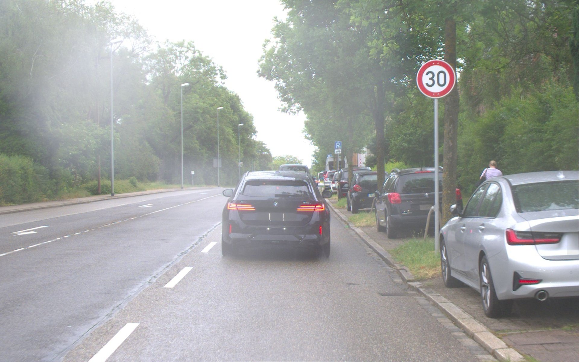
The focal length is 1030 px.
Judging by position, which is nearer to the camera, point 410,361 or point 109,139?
point 410,361

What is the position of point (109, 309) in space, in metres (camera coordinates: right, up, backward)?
(-1.92, -1.42, -11.13)

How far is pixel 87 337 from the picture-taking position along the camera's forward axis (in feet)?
30.7

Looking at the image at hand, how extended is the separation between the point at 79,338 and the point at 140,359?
1.06 metres

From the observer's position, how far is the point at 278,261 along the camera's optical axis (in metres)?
17.0

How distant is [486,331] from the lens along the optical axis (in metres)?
9.70

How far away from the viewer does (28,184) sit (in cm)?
5073

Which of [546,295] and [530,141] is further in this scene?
[530,141]

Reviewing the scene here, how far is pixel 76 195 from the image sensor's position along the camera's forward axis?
61.1 meters

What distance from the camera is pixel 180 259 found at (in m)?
17.1

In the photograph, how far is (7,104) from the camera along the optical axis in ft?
184

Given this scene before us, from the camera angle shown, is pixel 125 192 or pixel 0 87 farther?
pixel 125 192

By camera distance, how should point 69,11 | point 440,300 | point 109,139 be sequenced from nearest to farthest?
point 440,300 → point 69,11 → point 109,139

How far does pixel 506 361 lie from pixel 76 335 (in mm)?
3921

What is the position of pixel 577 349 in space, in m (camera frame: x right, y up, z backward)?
(2.67, -1.57, -9.49)

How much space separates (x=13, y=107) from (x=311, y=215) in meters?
42.6

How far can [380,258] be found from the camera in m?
18.3

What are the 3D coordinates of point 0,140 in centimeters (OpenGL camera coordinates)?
(-1574, 203, -5670)

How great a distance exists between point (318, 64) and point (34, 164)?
26.2m

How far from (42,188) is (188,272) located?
39.8 metres

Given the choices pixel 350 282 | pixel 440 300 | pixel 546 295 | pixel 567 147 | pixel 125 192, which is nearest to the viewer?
pixel 546 295

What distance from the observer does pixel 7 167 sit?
4617 cm

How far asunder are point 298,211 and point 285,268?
1004 millimetres
